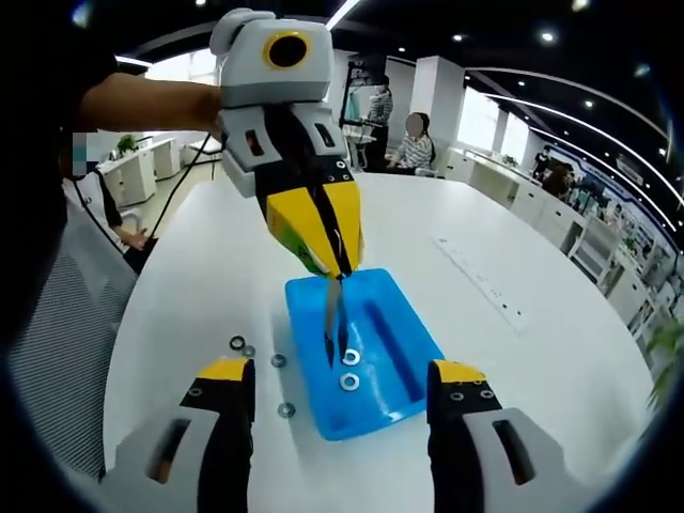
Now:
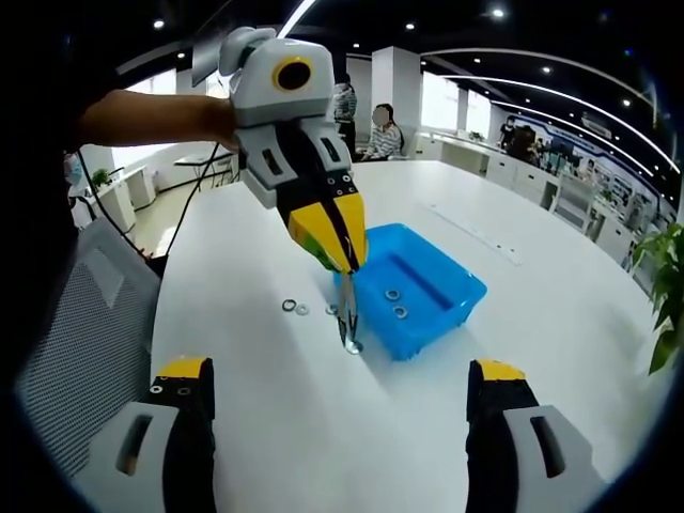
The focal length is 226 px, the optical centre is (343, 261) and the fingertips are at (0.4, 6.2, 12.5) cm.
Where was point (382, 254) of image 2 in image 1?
[357, 301]
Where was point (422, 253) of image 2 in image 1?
[399, 312]
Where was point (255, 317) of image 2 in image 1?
[210, 344]
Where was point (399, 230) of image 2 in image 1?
[380, 278]
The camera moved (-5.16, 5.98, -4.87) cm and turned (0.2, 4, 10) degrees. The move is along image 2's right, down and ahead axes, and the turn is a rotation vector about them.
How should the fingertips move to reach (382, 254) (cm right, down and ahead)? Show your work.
In image 1: (357, 301)
Lens distortion: small
With the camera's turn undone = (357, 301) rotated by (-0.2, -4, -10) degrees = (348, 300)
Disparity in y = 300 - 254 = 46 px
Pixels from centre = 300 - 261 = 39 px
Depth = (focal length · move down - pixels from centre · move ahead) / disparity = (226 · 5.98 - 39 · (-4.87)) / 46 = (1351.48 - (-189.93)) / 46 = 1541.41 / 46 = 33.5 cm
Right of the camera = (x - centre x) · depth / focal length = (382 - 343) · 33.5 / 226 = 5.8 cm
Down from the camera = (y - centre y) · depth / focal length = (254 - 261) · 33.5 / 226 = -1.0 cm
From the fingertips = (right, down, depth) - fingertips = (5.8, -1.0, 33.5) - (0.4, 6.2, 12.5) = (5.4, -7.2, 21.0) cm
Is that point where the fingertips would close? no
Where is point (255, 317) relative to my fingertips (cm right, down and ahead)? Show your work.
In image 1: (210, 344)
Lens distortion: too large to triangulate
Depth by eye ≈ 24.6 cm
Right of the camera ≈ -10.2 cm
Down from the camera ≈ 6.6 cm
From the fingertips = (right, down, depth) - fingertips = (-10.2, 6.6, 24.6) - (0.4, 6.2, 12.5) = (-10.6, 0.4, 12.1) cm
Is that point where the fingertips would close? no
